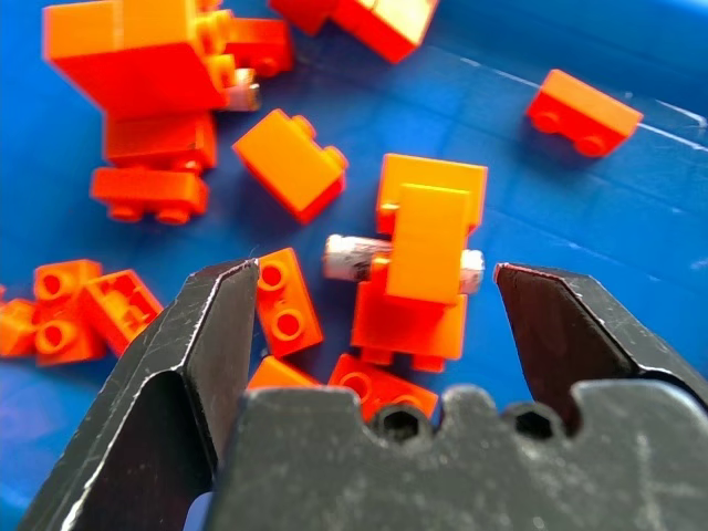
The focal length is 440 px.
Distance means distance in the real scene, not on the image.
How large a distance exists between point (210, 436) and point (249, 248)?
9.0cm

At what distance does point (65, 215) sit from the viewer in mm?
153

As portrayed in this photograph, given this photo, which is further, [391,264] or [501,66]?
[501,66]

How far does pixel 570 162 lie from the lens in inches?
6.19

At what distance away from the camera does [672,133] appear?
16.0 centimetres

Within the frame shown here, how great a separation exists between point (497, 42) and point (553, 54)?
0.022 meters

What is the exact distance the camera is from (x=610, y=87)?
0.162 metres

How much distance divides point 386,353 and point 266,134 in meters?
0.080

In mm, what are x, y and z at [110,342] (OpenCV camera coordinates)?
(-72, 24, 132)

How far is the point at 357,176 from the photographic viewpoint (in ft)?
0.508

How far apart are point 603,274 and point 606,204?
0.026m

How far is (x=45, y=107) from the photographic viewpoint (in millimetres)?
163

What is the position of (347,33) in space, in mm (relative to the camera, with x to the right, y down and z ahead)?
(0, -88, 166)

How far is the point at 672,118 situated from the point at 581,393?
15.6 centimetres

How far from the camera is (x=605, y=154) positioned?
15.6 cm

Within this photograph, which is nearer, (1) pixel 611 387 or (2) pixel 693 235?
(1) pixel 611 387

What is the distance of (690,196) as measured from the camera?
0.155 m

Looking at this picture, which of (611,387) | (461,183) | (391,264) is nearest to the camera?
(611,387)

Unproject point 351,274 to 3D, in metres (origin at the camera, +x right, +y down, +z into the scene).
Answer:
(0.001, 0.003, 0.136)

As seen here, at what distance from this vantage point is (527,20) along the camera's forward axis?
166 millimetres

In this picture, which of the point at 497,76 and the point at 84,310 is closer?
the point at 84,310

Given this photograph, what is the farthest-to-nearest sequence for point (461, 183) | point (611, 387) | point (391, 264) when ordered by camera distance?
1. point (461, 183)
2. point (391, 264)
3. point (611, 387)

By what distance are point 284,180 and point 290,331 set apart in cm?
4.7
